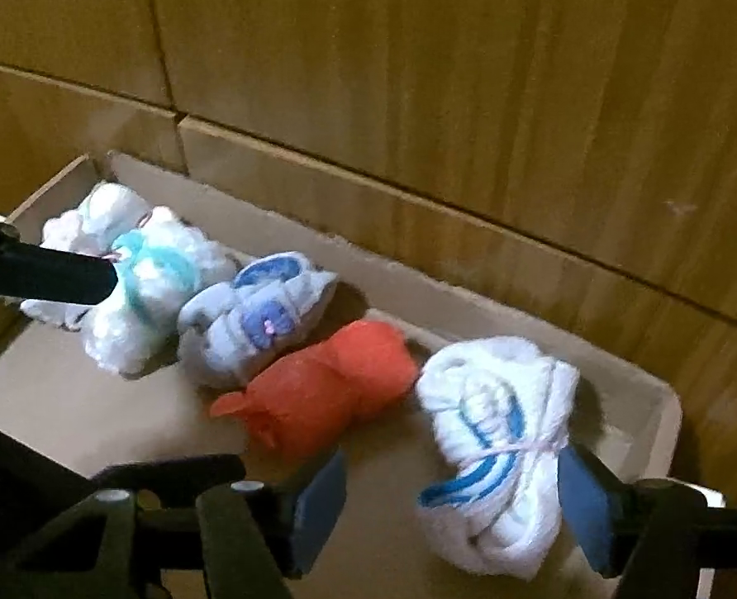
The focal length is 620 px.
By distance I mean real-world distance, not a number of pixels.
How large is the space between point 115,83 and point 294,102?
84 millimetres

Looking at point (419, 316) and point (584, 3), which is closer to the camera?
point (584, 3)

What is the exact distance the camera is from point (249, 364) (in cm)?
22.1

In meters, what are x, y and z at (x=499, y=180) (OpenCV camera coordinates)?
(0.039, -0.036, 0.181)

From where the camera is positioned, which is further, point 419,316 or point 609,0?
point 419,316

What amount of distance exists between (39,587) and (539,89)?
0.154 metres

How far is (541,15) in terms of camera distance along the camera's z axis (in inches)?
5.35

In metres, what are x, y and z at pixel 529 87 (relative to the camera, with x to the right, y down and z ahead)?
(0.041, -0.057, 0.153)

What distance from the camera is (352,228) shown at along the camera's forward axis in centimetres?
22.5

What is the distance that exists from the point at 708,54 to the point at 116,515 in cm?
15.4

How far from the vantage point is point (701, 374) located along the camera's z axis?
20.0 centimetres

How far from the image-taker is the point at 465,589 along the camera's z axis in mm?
186

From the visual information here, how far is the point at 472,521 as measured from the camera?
16.9 centimetres

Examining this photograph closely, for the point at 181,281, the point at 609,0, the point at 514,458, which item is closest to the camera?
the point at 609,0

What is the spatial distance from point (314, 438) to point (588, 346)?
0.333ft

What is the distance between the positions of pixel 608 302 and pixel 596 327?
1.4 centimetres

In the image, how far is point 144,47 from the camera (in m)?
0.197

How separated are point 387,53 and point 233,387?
131 millimetres

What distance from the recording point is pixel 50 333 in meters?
0.278

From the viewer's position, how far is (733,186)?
14.5 centimetres

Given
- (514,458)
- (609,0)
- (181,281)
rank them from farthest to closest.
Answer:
(181,281)
(514,458)
(609,0)

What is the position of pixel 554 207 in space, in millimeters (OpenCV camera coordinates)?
(56, -28, 179)

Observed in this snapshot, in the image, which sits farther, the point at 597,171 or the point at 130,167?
the point at 130,167
